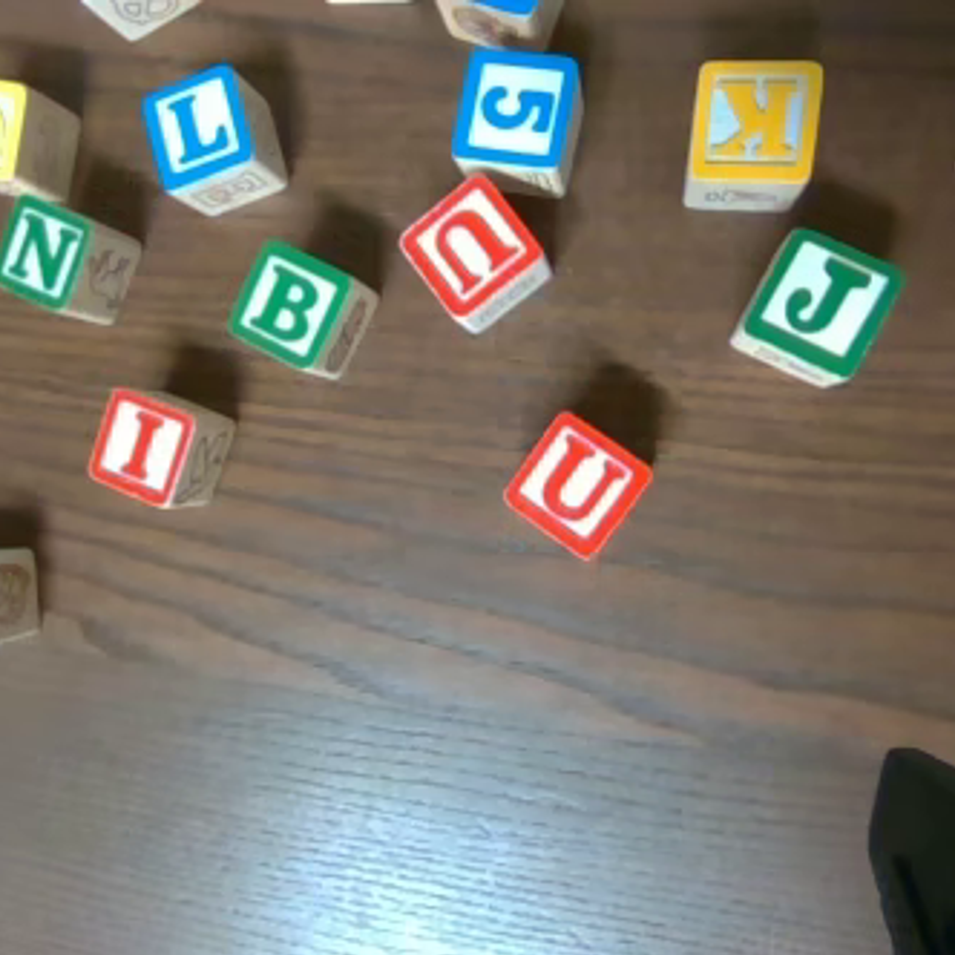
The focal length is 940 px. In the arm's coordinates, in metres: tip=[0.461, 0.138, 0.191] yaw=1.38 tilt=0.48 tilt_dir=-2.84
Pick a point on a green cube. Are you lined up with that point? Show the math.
Green cube: pixel (818, 312)
Going straight down, the gripper lands at: (554, 625)
Offset right in the image: about 0.069 m
Offset up in the image: about 0.086 m
Image right, in the arm's axes = (cos(yaw), sin(yaw)) = (cos(1.38), sin(1.38)) = (0.190, 0.982)
Image up, in the arm's axes = (-sin(yaw), cos(yaw)) = (-0.982, 0.190)
Move = offset right * image right + offset up * image up = 0.069 * (0.190, 0.982) + 0.086 * (-0.982, 0.190) = (-0.071, 0.084) m
Target = tip + move = (0.461, 0.138) + (-0.071, 0.084) = (0.390, 0.222) m
Length of the move = sqrt((-0.071)^2 + 0.084^2) = 0.110 m
Lined up (within 0.02 m)? 0.110 >= 0.02, so no
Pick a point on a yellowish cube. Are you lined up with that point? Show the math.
Yellowish cube: pixel (760, 96)
Going straight down, the gripper lands at: (554, 625)
Offset right in the image: about 0.054 m
Offset up in the image: about 0.141 m
Image right, in the arm's axes = (cos(yaw), sin(yaw)) = (cos(1.38), sin(1.38)) = (0.190, 0.982)
Image up, in the arm's axes = (-sin(yaw), cos(yaw)) = (-0.982, 0.190)
Move = offset right * image right + offset up * image up = 0.054 * (0.190, 0.982) + 0.141 * (-0.982, 0.190) = (-0.128, 0.080) m
Target = tip + move = (0.461, 0.138) + (-0.128, 0.080) = (0.333, 0.218) m
Length of the move = sqrt((-0.128)^2 + 0.080^2) = 0.151 m
Lined up (within 0.02 m)? 0.151 >= 0.02, so no
